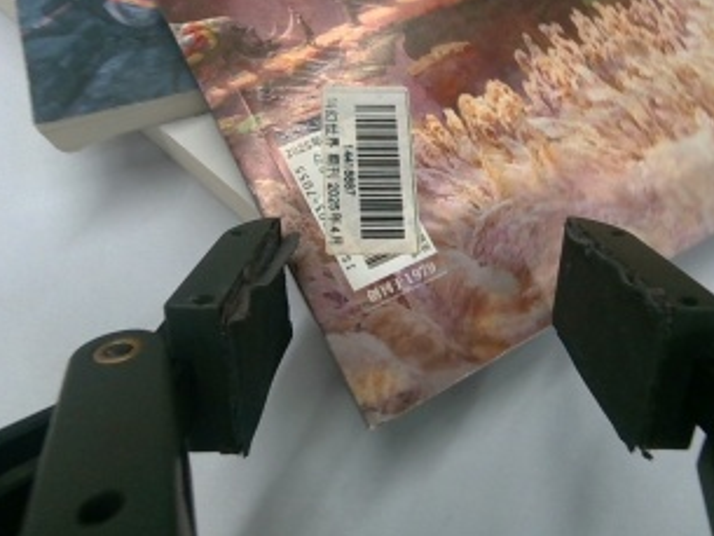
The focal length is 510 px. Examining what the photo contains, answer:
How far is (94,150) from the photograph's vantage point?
14.5 centimetres

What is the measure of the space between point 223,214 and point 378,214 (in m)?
0.056

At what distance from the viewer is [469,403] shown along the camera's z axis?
0.384ft

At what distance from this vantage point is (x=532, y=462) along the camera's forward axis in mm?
112

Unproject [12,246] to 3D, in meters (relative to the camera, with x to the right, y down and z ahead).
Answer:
(-0.087, -0.005, 0.134)

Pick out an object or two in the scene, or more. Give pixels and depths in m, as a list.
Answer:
- white paper barcode sticker (366, 162): 0.101 m
- top magazine (548, 125): 0.107 m

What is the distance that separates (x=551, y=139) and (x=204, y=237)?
8.8cm

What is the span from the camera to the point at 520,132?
105 mm

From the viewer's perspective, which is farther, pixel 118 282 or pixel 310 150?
pixel 118 282

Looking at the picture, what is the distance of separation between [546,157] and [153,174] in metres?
0.103

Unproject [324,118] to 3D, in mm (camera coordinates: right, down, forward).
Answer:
(-7, -31, 104)

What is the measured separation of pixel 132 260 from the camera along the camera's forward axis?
0.434 feet

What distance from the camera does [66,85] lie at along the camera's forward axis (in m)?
0.121

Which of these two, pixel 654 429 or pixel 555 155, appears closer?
pixel 654 429

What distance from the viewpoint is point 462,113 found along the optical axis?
0.105 meters

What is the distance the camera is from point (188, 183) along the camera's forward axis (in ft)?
0.462

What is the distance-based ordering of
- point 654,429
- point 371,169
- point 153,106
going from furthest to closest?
point 153,106 → point 371,169 → point 654,429

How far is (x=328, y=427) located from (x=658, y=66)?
116mm
